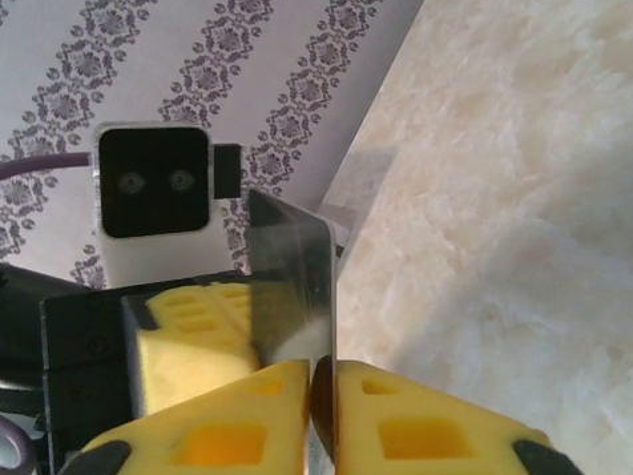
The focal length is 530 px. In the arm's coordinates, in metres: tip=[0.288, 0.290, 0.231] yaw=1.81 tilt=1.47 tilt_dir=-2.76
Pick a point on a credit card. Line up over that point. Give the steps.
Credit card: pixel (294, 265)
Spot straight below the gripper: below the image
Error right in the image: about 0.007 m
Error up in the image: about 0.018 m
Image right, in the arm's axes = (cos(yaw), sin(yaw)) = (cos(1.81), sin(1.81)) = (-0.237, 0.972)
Image up, in the arm's axes = (-sin(yaw), cos(yaw)) = (-0.972, -0.237)
Move = error right * image right + error up * image up = 0.007 * (-0.237, 0.972) + 0.018 * (-0.972, -0.237) = (-0.019, 0.003) m
Goal = tip + move = (0.288, 0.290) + (-0.019, 0.003) = (0.269, 0.293) m
Distance to move = sqrt((-0.019)^2 + 0.003^2) = 0.019 m
Lined up before the move (within 0.02 m)? 0.019 < 0.02, so yes
